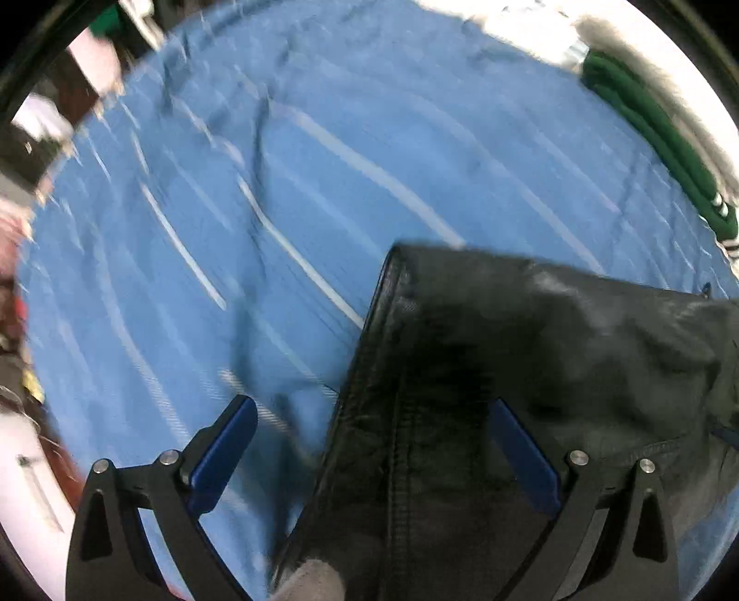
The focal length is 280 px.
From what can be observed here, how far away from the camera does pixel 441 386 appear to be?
0.115 metres

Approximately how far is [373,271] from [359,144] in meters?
0.082

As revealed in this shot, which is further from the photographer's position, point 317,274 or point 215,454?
point 317,274

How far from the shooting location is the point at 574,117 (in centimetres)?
16.4

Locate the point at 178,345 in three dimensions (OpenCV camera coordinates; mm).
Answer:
(-98, 19, 123)

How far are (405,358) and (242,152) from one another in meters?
0.155

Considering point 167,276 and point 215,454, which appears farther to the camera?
point 167,276

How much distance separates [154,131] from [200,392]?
0.221 metres

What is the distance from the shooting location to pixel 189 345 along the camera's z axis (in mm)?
123

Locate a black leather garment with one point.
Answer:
(531, 370)

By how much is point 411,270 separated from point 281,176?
0.299 feet

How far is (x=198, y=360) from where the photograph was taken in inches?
4.80

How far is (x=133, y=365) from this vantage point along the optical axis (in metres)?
0.120

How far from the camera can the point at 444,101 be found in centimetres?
15.8

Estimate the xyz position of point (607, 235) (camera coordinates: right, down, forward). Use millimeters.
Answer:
(162, -50, 138)

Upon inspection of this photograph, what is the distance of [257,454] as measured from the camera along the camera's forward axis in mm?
111

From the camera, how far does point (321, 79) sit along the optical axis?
163 mm
